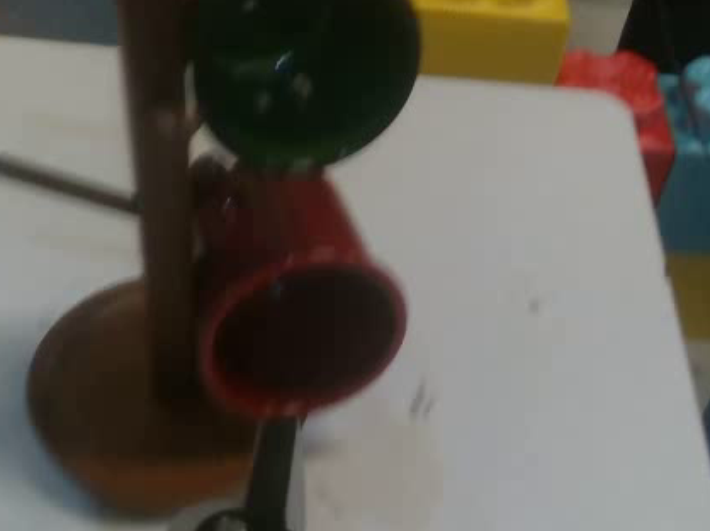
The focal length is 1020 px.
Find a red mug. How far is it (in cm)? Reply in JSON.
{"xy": [303, 318], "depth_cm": 52.7}
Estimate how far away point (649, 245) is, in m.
0.653
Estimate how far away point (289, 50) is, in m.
0.386
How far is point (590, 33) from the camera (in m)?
1.890
